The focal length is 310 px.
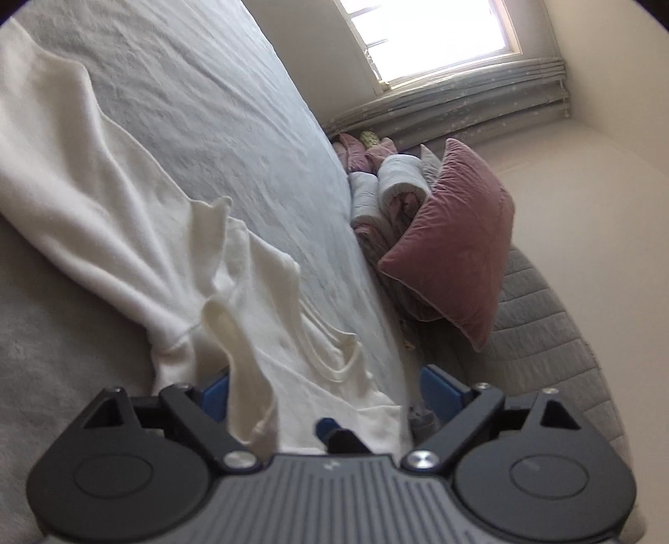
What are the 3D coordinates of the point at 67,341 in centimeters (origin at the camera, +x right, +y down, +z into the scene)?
(-10.0, 1.8, 8.6)

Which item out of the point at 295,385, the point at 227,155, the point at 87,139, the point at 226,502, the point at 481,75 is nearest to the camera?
the point at 226,502

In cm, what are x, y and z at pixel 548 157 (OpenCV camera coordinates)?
(160.9, -101.3, 173.8)

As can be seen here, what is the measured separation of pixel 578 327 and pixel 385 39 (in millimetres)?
2332

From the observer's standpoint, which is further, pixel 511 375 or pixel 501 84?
pixel 501 84

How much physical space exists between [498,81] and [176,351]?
8.952 feet

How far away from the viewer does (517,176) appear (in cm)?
176.1

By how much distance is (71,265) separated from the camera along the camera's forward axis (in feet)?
0.317

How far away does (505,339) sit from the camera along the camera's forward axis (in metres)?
1.016

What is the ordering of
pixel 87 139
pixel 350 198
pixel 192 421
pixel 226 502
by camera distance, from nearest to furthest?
1. pixel 226 502
2. pixel 192 421
3. pixel 87 139
4. pixel 350 198

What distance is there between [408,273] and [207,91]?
65.8 centimetres

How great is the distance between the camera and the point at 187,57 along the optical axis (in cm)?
25.3

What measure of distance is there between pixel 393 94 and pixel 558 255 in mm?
1536

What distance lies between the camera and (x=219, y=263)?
0.205 m

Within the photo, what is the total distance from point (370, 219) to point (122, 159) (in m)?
0.839

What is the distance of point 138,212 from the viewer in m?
0.146

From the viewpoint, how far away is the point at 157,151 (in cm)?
17.6

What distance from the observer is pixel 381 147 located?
5.548ft

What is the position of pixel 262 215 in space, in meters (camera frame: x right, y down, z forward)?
(-0.074, -0.085, 0.322)

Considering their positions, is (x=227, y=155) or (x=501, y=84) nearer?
(x=227, y=155)

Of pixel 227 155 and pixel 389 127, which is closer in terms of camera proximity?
pixel 227 155

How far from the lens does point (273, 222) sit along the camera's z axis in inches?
13.62

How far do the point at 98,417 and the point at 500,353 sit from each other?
113.3cm
